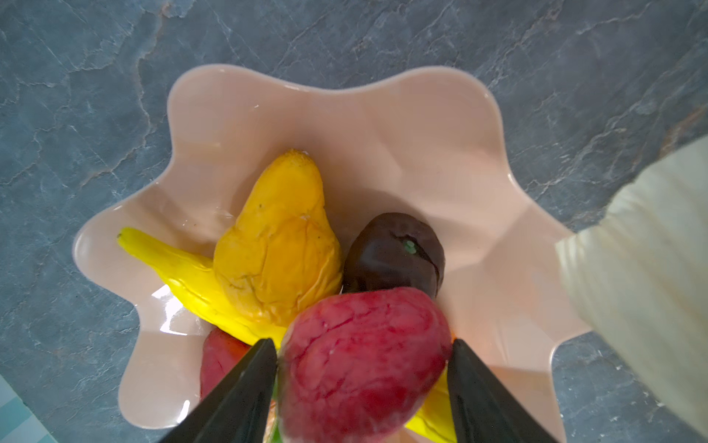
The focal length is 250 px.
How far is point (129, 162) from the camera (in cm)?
17.7
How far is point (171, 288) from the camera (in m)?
0.132
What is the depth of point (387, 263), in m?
0.118
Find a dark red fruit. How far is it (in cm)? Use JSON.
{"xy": [367, 348], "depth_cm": 8.4}
